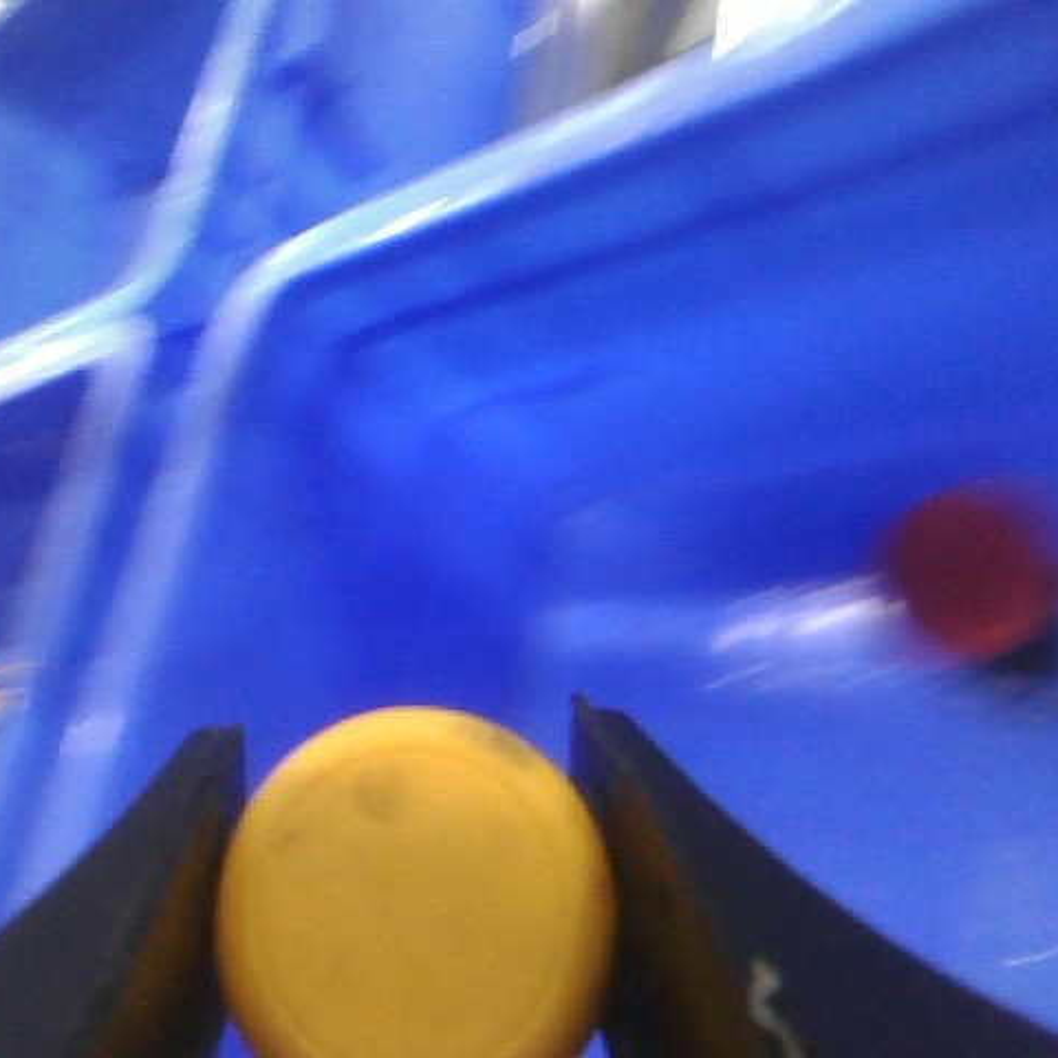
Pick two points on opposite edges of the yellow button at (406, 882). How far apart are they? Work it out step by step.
Actual size ≈ 3.5 cm
Endpoints: (221, 882), (611, 882)
Size in the image = 611 − 221 = 390 px
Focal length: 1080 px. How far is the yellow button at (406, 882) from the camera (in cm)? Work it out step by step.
Distance from the camera = focal length × actual size / size in the image = 1080 × 3.5 / 390 = 9.7 cm
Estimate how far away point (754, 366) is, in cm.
30.0
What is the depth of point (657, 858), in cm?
8.6
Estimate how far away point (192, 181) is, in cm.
38.3
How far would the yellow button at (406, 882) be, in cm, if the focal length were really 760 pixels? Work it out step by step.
Distance from the camera = focal length × actual size / size in the image = 760 × 3.5 / 390 = 6.8 cm
